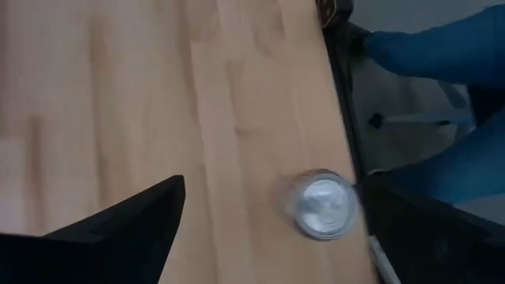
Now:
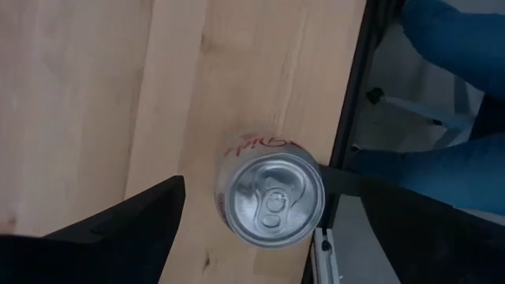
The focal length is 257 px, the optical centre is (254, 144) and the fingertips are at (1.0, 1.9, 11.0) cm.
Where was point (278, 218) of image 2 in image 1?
[333, 216]
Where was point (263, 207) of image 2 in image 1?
[321, 213]
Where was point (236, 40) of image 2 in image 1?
[257, 123]
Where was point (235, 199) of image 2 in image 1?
[302, 215]
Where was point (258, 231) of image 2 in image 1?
[325, 229]
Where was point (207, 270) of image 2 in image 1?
out of view
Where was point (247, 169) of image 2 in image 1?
[302, 193]
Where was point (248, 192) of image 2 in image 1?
[308, 207]
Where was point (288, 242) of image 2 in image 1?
[346, 230]
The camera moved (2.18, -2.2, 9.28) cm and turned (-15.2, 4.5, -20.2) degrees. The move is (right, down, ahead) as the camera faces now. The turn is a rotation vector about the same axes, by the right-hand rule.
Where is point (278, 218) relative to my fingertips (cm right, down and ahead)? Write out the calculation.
Same point in image 1: (333, 216)
Lens distortion: small
Corrected for the turn = (333, 216) rotated by (15.2, -4.5, 20.2) degrees = (292, 164)
Disparity in y = 164 − 218 = -54 px
Pixels from centre = 164 − 144 = 20 px
Depth = (focal length × move down − pixels from centre × move ahead) / disparity = (257 × (-2.2) − 20 × 9.28) / (-54) = (-565.4 − 185.6) / (-54) = -751 / (-54) = 13.9 cm
Right of the camera = (x − centre x) × depth / focal length = (278 − 254) × 13.9 / 257 = 1.3 cm
Down from the camera = (y − centre y) × depth / focal length = (218 − 144) × 13.9 / 257 = 4.0 cm
Offset = (right, down, depth) − fingertips = (1.3, 4.0, 13.9) − (1.0, 1.9, 11.0) = (0.3, 2.1, 2.9) cm
Would the fingertips close on that exact spot? no
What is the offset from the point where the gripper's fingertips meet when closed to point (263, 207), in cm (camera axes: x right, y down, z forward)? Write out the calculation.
Same point in image 1: (321, 213)
Lens distortion: small
Corrected for the turn = (321, 213) rotated by (15.2, -4.5, 20.2) degrees = (283, 158)
Disparity in y = 158 − 207 = -49 px
Pixels from centre = 158 − 144 = 14 px
Depth = (focal length × move down − pixels from centre × move ahead) / disparity = (257 × (-2.2) − 14 × 9.28) / (-49) = (-565.4 − 129.92) / (-49) = -695.32 / (-49) = 14.2 cm
Right of the camera = (x − centre x) × depth / focal length = (263 − 254) × 14.2 / 257 = 0.5 cm
Down from the camera = (y − centre y) × depth / focal length = (207 − 144) × 14.2 / 257 = 3.5 cm
Offset = (right, down, depth) − fingertips = (0.5, 3.5, 14.2) − (1.0, 1.9, 11.0) = (-0.5, 1.6, 3.2) cm
Would the fingertips close on that exact spot? no
